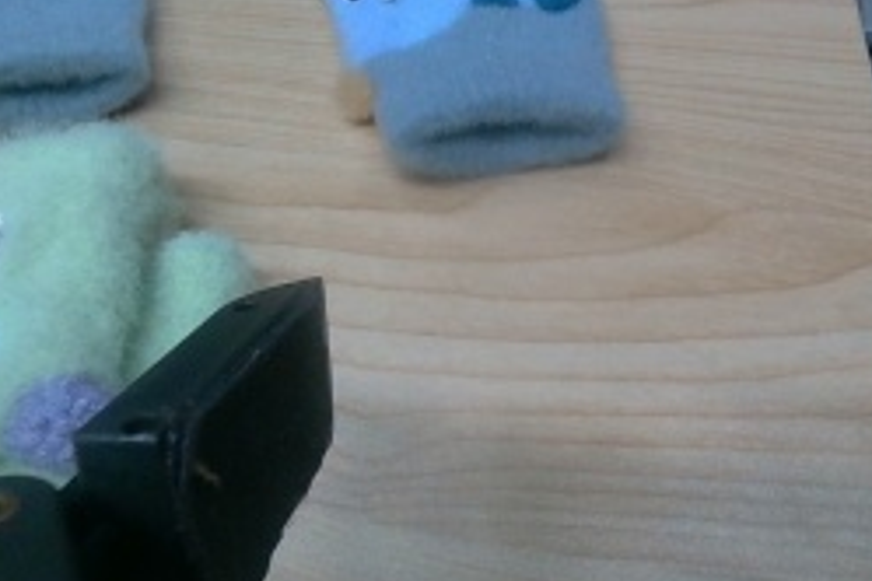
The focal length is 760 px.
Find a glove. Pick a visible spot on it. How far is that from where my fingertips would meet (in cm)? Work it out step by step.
Where the fingertips would meet: at (608, 334), depth ≈ 11.2 cm
Glove: at (471, 29), depth ≈ 19.9 cm
Ahead = object depth - fingertip depth = 19.9 - 11.2 = 8.7 cm
Right of the fingertips ≈ -2.9 cm
Down from the fingertips ≈ -7.5 cm
Straight-line distance = √(ahead² + right² + down²) = √(8.7² + (-2.9)² + (-7.5)²) = 11.8 cm
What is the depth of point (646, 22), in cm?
22.6
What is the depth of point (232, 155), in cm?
18.3
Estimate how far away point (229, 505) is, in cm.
6.8
